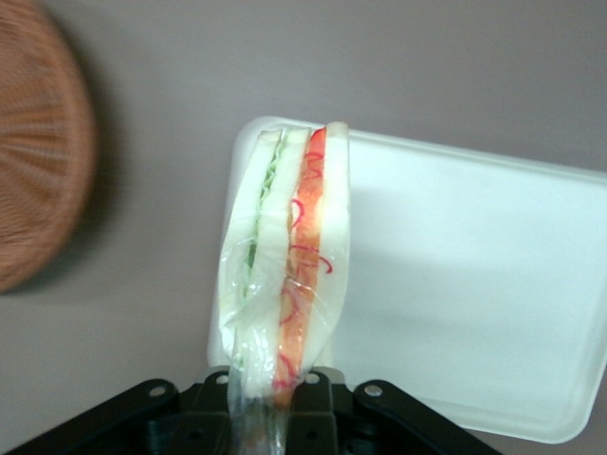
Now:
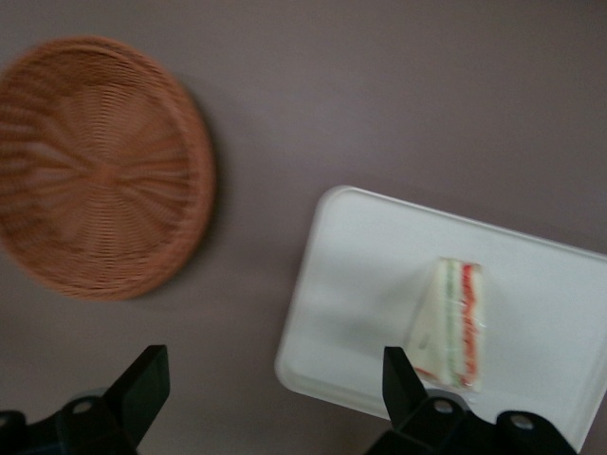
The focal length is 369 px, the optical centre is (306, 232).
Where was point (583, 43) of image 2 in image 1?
out of view
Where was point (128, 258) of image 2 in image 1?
[4, 241]
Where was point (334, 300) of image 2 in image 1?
hidden
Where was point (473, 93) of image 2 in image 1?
out of view
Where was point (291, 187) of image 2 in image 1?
[204, 129]
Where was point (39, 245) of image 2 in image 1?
out of view
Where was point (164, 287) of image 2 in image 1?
[62, 274]
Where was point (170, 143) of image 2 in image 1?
[35, 84]
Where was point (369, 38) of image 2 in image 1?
out of view
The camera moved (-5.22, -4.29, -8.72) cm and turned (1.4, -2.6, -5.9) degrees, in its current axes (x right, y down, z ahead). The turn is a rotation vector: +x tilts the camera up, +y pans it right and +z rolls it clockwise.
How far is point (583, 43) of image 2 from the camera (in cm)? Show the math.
Same point in image 1: out of view, so can't triangulate
Estimated depth ≈ 38.5 cm
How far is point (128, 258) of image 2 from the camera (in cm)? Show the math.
Same point in image 1: (4, 241)
Lens distortion: small
Without the rotation = (4, 241) rotated by (-1.4, 2.6, 5.9) degrees = (31, 220)
Disparity in x = 31 - 128 = -97 px
Pixels from centre = 31 - 306 = -275 px
Depth = (focal length · move right - pixels from centre · move ahead) / disparity = (369 · (-5.22) - (-275) · (-8.72)) / (-97) = (-1926.18 - 2398) / (-97) = -4324.18 / (-97) = 44.6 cm
